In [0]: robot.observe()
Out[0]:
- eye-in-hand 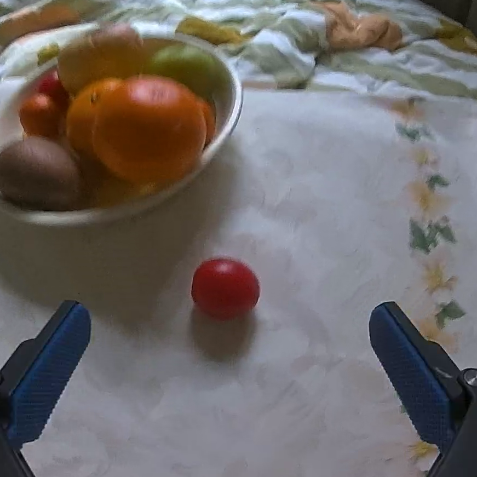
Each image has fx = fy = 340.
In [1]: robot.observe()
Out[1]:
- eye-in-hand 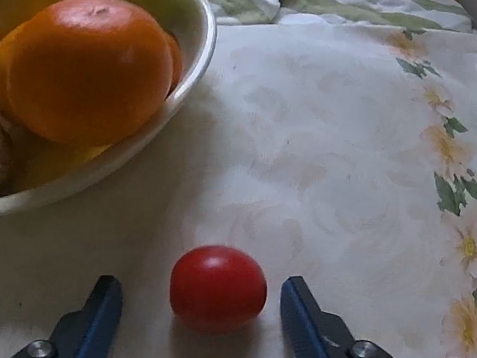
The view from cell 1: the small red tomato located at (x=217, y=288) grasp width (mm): 32
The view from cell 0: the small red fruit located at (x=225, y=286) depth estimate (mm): 154
